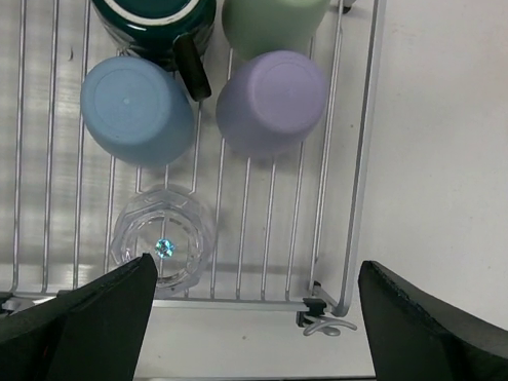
How far is it, along the gripper's heading, from the fingertips to the pale green cup at 275,8?
a) 119 millimeters b) 76 millimeters c) 49 millimeters d) 186 millimeters

d) 186 millimeters

Sideways adjustment for the blue cup at 138,114?
a) 75 millimeters left b) 75 millimeters right

a) 75 millimeters left

How far forward is the silver dish rack at 35,195, measured from the fingertips along where the gripper points?
a) 167 millimeters b) 118 millimeters

a) 167 millimeters

How far in the gripper's pointing direction does the blue cup at 138,114 lie beyond the fingertips?
a) 116 millimeters b) 62 millimeters

a) 116 millimeters

How far does the TCP still need to travel forward to reach the level of the lavender cup at 272,103?
a) 230 millimeters b) 134 millimeters

b) 134 millimeters

What is the projected distance from the fingertips to the dark green mug at 156,13 along the approach direction?
a) 291 millimeters b) 177 millimeters c) 479 millimeters

b) 177 millimeters

